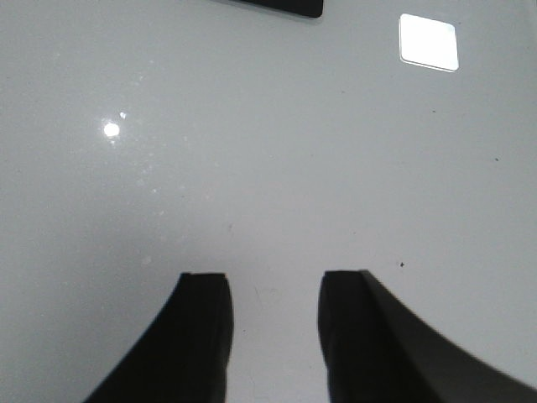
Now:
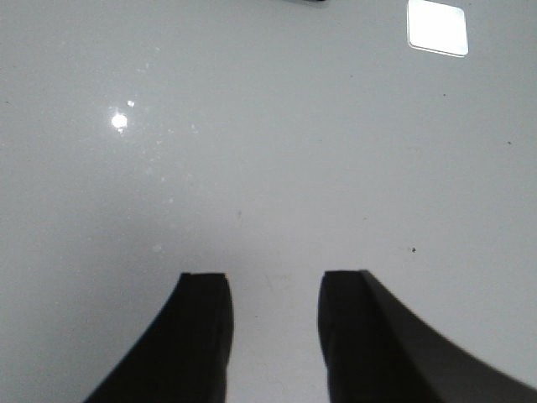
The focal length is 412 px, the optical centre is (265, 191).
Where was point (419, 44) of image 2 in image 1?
[411, 58]
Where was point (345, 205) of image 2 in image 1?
[335, 218]
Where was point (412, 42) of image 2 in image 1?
[404, 56]
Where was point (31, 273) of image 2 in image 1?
[20, 285]
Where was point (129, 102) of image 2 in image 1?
[122, 114]
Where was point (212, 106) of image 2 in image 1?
[205, 119]
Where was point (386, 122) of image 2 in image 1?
[377, 137]
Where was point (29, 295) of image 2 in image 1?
[17, 308]
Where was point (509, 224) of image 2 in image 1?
[499, 239]
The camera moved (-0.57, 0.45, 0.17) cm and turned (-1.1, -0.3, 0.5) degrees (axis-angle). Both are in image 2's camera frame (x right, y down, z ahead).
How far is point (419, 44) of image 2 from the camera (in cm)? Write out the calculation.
In image 1: (411, 58)
Lens distortion: small
Corrected for the turn = (411, 58) rotated by (1.1, 0.3, -0.5) degrees = (413, 48)
Parallax in x = 413 - 419 = -6 px, too small to triangulate
Depth ≈ 44.5 cm
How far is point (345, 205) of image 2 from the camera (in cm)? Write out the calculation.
In image 1: (335, 218)
Lens distortion: small
Corrected for the turn = (335, 218) rotated by (1.1, 0.3, -0.5) degrees = (337, 209)
Parallax in x = 337 - 345 = -8 px, too small to triangulate
Depth ≈ 35.9 cm
